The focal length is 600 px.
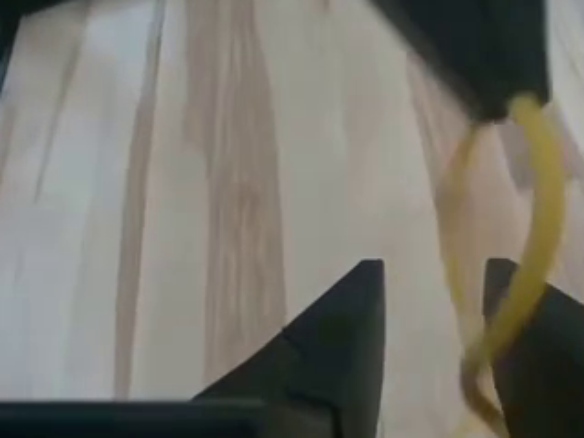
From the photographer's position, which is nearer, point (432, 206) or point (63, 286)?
point (432, 206)

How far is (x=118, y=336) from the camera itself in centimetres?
35.2

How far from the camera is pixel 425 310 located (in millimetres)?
290

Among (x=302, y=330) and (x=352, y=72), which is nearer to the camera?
(x=302, y=330)

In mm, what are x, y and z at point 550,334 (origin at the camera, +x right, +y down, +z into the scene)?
(33, 15, 72)

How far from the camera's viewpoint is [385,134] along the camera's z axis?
34.6cm

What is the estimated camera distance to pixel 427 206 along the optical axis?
0.314 m

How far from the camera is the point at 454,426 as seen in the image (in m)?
0.261

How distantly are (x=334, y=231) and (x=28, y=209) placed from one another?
222mm

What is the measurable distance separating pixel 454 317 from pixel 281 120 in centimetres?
17.1

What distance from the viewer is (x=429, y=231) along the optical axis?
0.307m

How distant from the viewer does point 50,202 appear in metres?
0.424

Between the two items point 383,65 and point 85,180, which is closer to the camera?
point 383,65

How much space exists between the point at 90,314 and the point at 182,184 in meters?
0.092

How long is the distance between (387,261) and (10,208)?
272 millimetres

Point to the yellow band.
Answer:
(513,242)

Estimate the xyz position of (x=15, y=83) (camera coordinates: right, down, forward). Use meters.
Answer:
(-0.218, -0.110, 0.505)

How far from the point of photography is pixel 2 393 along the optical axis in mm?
365
